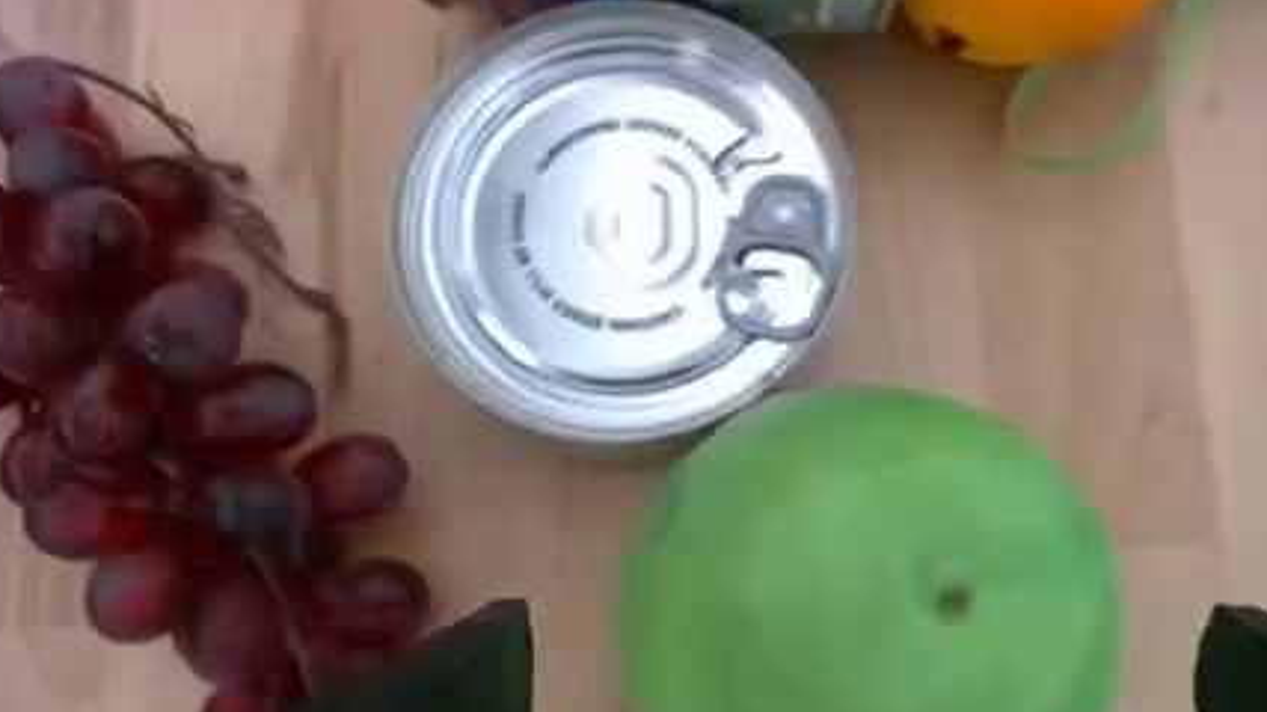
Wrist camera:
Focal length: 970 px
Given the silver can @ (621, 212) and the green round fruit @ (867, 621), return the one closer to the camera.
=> Of the silver can @ (621, 212) and the green round fruit @ (867, 621), the one in front from the camera's view is the green round fruit.
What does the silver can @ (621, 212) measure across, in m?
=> The true width of the silver can @ (621, 212) is 0.084 m.
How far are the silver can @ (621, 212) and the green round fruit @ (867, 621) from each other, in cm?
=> The straight-line distance between the silver can @ (621, 212) and the green round fruit @ (867, 621) is 9.0 cm.
